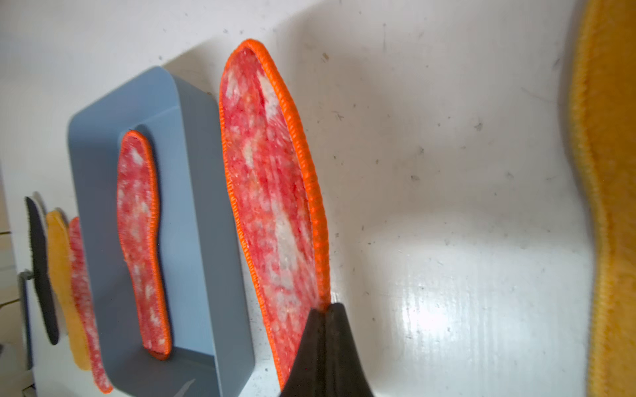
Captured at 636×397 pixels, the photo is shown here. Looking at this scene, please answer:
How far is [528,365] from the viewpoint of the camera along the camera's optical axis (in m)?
0.122

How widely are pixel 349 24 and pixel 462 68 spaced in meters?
0.075

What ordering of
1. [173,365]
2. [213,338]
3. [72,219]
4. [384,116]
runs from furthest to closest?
[72,219], [173,365], [213,338], [384,116]

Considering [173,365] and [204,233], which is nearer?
[204,233]

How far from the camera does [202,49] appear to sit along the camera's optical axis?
0.197m

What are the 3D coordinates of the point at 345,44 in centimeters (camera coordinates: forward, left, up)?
(14.8, -1.6, 9.3)

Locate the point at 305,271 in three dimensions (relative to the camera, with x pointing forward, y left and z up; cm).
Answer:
(10.5, 0.8, -3.4)

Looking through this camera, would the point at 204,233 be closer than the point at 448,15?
No

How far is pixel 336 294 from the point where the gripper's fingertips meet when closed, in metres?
0.073

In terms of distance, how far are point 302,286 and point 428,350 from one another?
10.0 centimetres

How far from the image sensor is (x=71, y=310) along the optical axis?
0.333 metres

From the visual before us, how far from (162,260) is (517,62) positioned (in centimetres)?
32.6

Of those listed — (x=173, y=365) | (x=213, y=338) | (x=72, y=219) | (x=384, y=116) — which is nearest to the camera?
(x=384, y=116)

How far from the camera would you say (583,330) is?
0.367 feet

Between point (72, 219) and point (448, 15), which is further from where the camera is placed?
point (72, 219)

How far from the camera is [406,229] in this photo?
0.466 feet

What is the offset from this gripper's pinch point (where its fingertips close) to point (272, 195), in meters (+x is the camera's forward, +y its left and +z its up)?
(0.023, 0.027, 0.050)

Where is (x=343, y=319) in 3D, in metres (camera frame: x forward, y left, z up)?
(0.084, -0.008, -0.044)

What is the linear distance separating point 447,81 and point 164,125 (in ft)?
0.808

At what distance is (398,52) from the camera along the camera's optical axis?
13.6 cm

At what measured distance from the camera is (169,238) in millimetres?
230

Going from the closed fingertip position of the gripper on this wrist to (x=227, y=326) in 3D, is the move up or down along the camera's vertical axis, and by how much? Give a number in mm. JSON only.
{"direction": "down", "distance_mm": 46}

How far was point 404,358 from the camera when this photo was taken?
0.148m

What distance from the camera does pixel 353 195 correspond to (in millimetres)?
154

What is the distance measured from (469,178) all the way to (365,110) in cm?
7.3

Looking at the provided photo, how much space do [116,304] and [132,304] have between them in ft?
0.045

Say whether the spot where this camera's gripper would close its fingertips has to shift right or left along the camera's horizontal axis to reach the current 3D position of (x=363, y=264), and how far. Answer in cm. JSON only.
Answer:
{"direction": "right", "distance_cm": 2.8}
